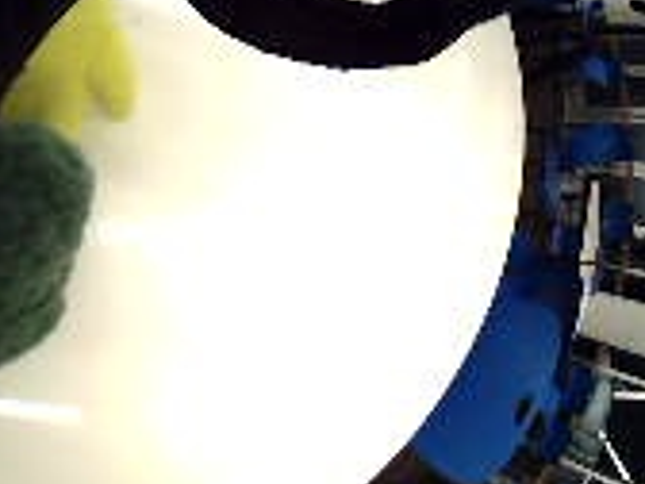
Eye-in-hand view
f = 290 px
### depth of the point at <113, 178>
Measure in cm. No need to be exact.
9

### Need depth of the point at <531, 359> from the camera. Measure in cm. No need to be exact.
54

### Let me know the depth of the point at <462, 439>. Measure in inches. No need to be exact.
20

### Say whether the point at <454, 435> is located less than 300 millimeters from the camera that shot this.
no

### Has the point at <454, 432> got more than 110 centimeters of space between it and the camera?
no

